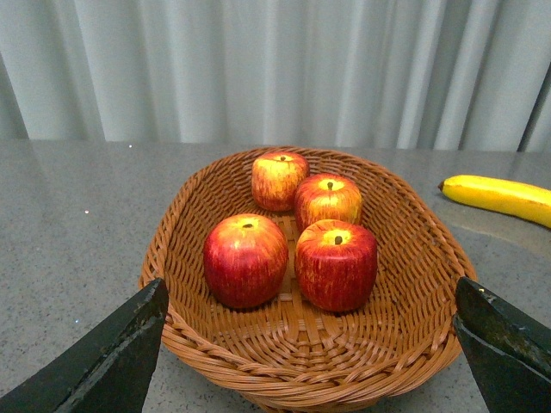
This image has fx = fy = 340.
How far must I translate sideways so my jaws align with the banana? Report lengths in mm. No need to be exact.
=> Right: 299 mm
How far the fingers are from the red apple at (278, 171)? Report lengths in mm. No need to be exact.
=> Approximately 284 mm
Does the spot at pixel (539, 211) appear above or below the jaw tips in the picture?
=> Above
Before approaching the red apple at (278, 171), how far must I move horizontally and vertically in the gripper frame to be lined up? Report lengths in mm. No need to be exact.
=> Left: 5 mm, down: 82 mm
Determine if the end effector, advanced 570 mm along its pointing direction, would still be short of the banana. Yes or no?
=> No
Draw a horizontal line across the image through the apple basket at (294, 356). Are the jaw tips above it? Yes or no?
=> Yes
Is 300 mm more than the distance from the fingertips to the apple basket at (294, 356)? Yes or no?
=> Yes
